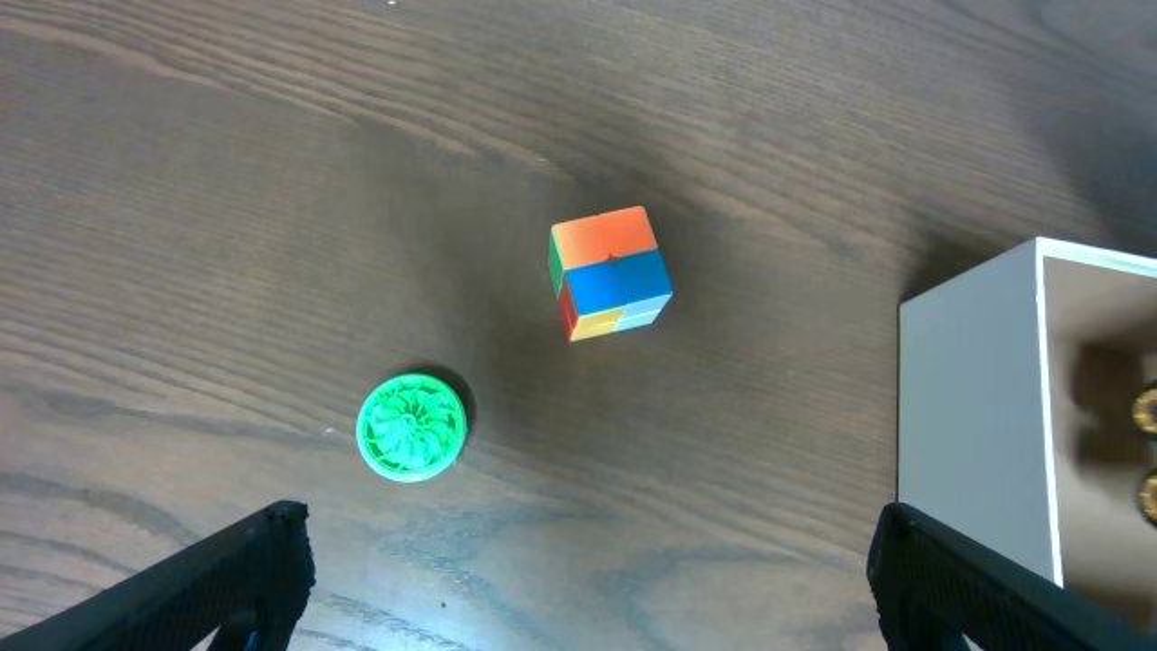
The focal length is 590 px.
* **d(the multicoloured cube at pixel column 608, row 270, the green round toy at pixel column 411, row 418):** 4.7 inches.
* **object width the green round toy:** 2.0 inches.
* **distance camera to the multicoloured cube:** 11.3 inches.
